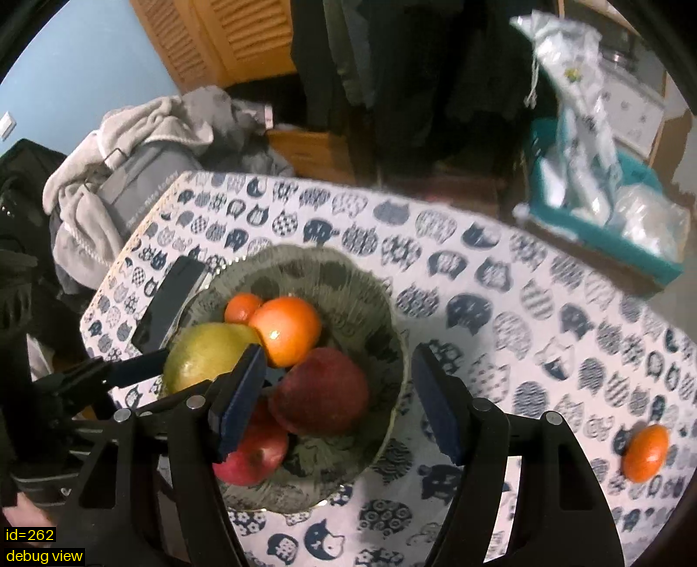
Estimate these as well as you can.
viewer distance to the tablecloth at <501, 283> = 20.8 centimetres
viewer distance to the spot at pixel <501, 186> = 52.1 centimetres
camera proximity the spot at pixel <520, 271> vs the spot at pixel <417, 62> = the spot at pixel <520, 271>
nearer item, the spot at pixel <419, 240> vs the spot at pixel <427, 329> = the spot at pixel <427, 329>
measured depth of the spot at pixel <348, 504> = 15.1 centimetres
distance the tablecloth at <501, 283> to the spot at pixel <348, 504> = 22.2 centimetres
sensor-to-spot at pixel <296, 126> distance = 75.9 centimetres
